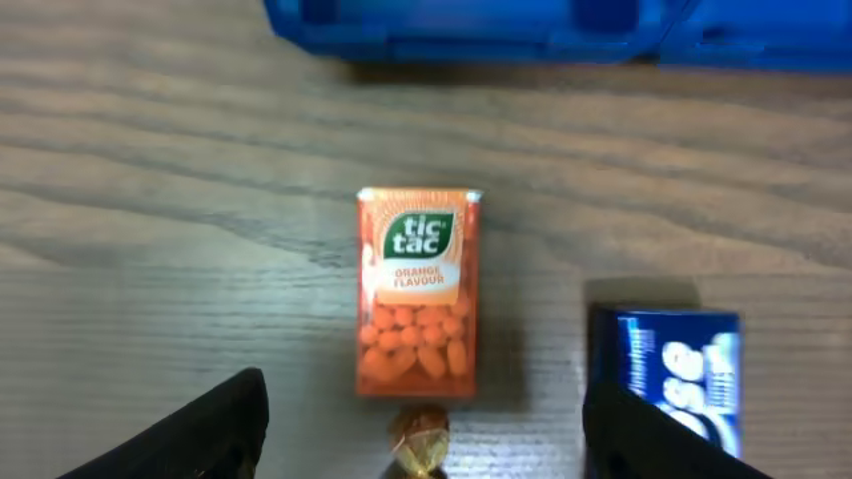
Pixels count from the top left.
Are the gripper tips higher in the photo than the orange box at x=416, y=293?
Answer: No.
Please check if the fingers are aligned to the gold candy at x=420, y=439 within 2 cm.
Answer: No
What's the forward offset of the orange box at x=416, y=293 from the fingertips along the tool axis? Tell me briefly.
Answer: Something like 4.0 cm.
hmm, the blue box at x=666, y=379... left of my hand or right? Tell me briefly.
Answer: It's right for the blue box at x=666, y=379.
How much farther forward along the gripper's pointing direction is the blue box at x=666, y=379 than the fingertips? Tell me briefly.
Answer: 2.6 cm along the approach axis.
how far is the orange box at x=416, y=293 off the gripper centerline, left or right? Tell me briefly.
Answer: Just about 0.3 cm left.
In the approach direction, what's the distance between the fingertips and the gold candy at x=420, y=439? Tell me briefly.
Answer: The gold candy at x=420, y=439: 2.4 cm.
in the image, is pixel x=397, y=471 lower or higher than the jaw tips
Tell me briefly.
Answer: Pixel x=397, y=471 is lower in the image.
